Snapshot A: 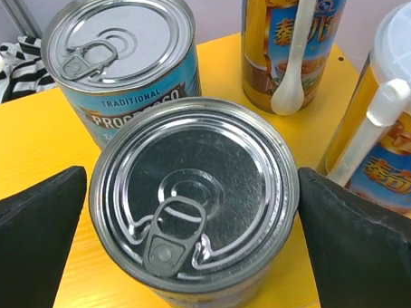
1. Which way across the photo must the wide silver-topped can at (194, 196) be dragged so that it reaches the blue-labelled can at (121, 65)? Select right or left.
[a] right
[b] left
[b] left
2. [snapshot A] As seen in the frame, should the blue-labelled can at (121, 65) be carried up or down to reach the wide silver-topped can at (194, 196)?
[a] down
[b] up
[a] down
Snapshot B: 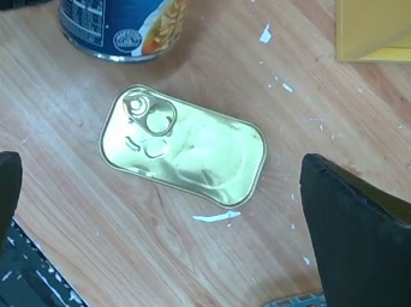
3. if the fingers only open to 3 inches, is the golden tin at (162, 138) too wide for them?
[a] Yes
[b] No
[b] No
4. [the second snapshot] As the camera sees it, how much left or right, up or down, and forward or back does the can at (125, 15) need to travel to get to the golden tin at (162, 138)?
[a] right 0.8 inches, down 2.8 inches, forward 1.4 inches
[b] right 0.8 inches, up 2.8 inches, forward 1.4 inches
[a] right 0.8 inches, down 2.8 inches, forward 1.4 inches
